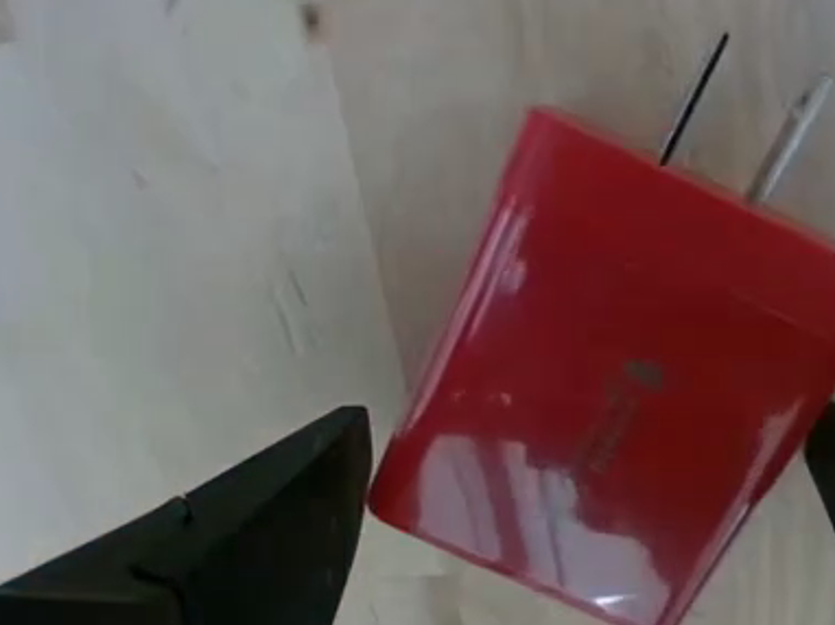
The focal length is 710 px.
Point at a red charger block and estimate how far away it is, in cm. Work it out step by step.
Pixel: (665, 317)
Endpoints: (534, 589), (719, 188)
Size in the image = √((719 - 534)² + (589 - 188)²) = 442 px
Physical size ≈ 5.8 cm
Depth = focal length · physical size / size in the image = 710 · 5.8 / 442 = 9.3 cm
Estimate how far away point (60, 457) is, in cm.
12.7
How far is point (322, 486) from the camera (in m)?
0.087
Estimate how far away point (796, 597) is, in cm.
11.9
